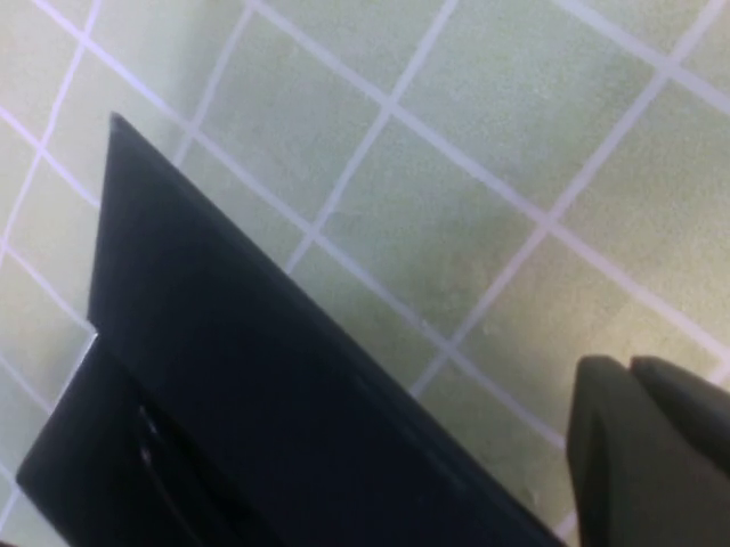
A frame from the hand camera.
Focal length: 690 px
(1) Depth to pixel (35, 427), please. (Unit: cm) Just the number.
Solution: 25.4
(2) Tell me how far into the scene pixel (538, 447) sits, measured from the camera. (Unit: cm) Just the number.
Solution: 17.7
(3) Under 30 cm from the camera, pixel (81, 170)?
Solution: Yes
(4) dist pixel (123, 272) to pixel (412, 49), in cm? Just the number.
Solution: 9.1
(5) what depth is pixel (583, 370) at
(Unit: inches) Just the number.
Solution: 4.5
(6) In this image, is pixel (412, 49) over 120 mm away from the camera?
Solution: Yes
